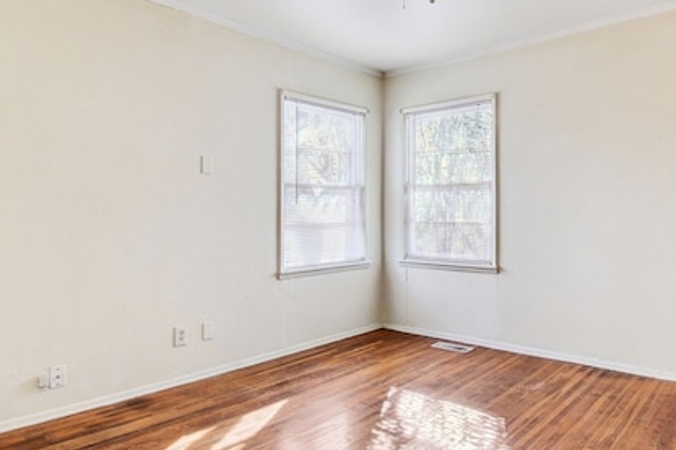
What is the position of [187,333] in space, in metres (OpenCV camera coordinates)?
(-1.03, 0.76, 3.67)

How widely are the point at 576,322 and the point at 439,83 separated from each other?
8.06 feet

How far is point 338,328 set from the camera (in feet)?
15.4

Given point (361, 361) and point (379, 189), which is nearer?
point (361, 361)

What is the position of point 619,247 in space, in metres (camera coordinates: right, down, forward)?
(2.10, 0.17, 3.45)

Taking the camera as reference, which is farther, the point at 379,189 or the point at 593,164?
the point at 379,189

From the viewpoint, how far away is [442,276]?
181 inches

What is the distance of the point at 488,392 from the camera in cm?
321

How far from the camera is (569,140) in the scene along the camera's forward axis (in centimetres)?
370

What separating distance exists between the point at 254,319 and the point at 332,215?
1189 millimetres

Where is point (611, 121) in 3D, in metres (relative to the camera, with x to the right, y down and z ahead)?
(2.07, -0.78, 3.46)

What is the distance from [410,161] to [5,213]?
10.4 ft

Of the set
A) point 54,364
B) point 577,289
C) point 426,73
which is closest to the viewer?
point 54,364

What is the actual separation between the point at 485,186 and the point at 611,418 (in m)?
2.15

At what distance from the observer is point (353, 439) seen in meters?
2.66

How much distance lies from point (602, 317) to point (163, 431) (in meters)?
3.05

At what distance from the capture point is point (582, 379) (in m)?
3.35

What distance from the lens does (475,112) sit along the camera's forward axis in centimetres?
432

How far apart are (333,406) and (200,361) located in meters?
1.16

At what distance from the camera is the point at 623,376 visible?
337 cm

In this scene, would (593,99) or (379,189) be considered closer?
(593,99)

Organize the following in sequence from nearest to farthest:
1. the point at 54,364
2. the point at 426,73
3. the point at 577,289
the point at 54,364 → the point at 577,289 → the point at 426,73

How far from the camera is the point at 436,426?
2756 millimetres
